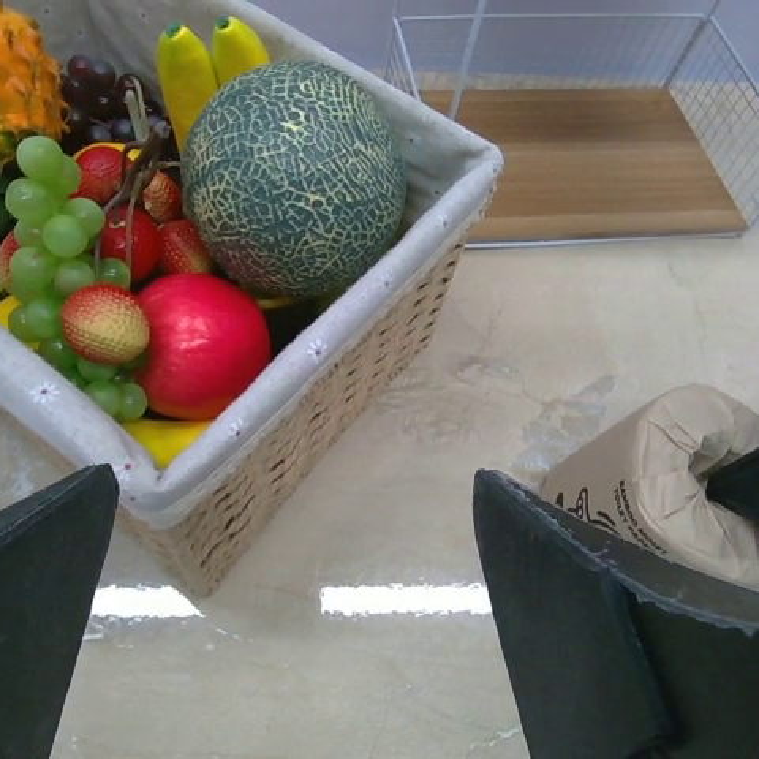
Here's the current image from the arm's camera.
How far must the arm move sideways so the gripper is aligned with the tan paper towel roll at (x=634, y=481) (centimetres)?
right 15.8
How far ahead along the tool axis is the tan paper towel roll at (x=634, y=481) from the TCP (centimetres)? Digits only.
8.1
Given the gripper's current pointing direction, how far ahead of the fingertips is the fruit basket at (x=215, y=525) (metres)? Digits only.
0.074
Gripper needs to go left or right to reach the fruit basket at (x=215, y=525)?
left
